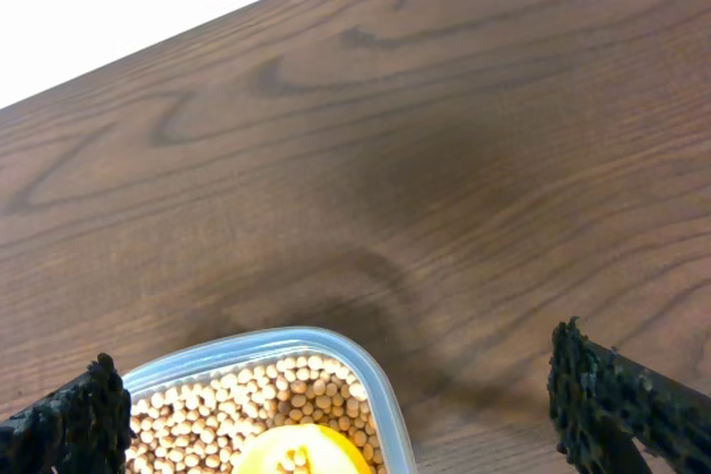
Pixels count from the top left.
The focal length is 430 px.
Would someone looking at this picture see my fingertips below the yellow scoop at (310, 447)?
No.

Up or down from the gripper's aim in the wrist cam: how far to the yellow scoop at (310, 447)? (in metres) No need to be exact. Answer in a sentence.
On the wrist cam picture, the yellow scoop at (310, 447) is away from where the fingers aim, vertically, by 0.08 m down.

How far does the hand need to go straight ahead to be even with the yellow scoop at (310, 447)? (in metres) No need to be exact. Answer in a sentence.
Projected onto the approach axis, the distance from the fingertips to the yellow scoop at (310, 447) comes to 0.05 m.

